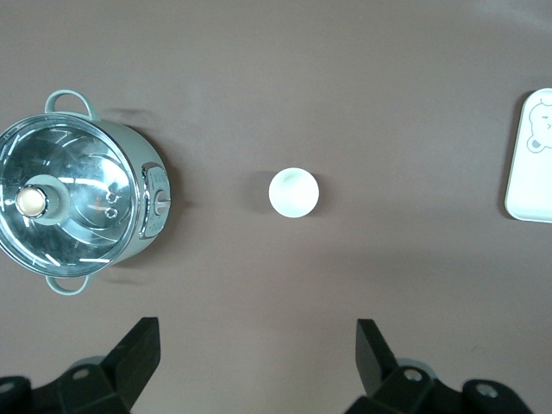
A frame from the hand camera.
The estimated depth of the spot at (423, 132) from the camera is 0.575 m.
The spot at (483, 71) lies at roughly 0.557 m from the camera.
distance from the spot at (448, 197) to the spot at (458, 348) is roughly 0.287 m
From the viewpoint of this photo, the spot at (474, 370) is 0.624 m away.
